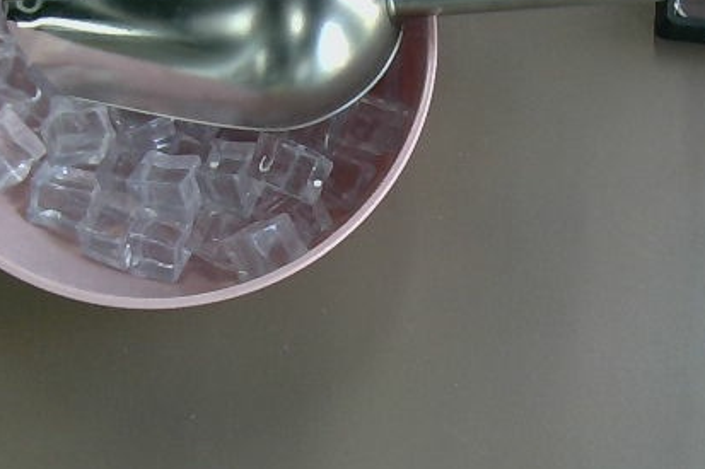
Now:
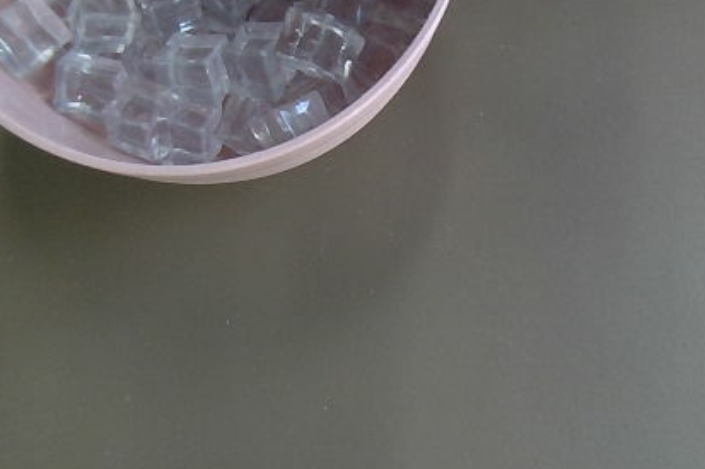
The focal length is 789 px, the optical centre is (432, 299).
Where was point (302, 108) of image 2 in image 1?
[272, 228]
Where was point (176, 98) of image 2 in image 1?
[149, 211]
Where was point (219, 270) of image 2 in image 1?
[185, 366]
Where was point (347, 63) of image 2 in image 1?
[316, 184]
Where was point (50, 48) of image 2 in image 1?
[24, 162]
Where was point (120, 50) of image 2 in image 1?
[94, 162]
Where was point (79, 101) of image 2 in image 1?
[52, 210]
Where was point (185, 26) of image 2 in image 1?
[159, 143]
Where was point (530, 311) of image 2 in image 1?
[483, 408]
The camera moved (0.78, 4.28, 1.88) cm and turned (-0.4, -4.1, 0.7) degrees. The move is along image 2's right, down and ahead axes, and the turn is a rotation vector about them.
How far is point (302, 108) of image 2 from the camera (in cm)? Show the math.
In image 1: (272, 228)
Lens distortion: small
Corrected for the turn = (272, 228) rotated by (0.4, 4.1, -0.7) degrees = (329, 225)
Shift in y = 225 - 108 = 117 px
Pixels from centre = 225 - 299 = -74 px
Depth = (focal length * move down - pixels from centre * move ahead) / shift = (789 * 4.28 - (-74) * 1.88) / 117 = (3376.92 - (-139.12)) / 117 = 3516.04 / 117 = 30.1 cm
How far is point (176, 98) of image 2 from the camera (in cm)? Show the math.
In image 1: (149, 211)
Lens distortion: small
Corrected for the turn = (149, 211) rotated by (0.4, 4.1, -0.7) degrees = (210, 211)
Shift in y = 211 - 98 = 113 px
Pixels from centre = 211 - 299 = -88 px
Depth = (focal length * move down - pixels from centre * move ahead) / shift = (789 * 4.28 - (-88) * 1.88) / 113 = (3376.92 - (-165.44)) / 113 = 3542.36 / 113 = 31.3 cm
